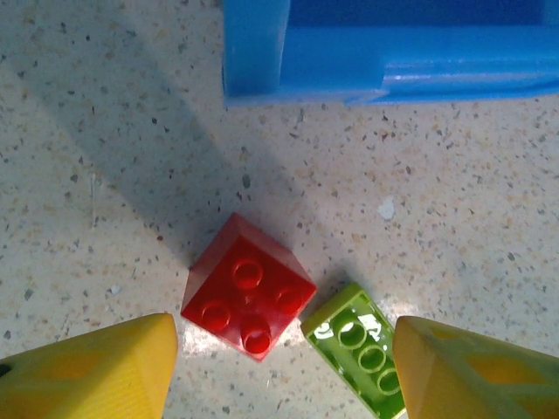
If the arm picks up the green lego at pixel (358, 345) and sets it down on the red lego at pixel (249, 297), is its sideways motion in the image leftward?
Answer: yes
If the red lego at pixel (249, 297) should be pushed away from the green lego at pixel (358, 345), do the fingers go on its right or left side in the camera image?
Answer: right
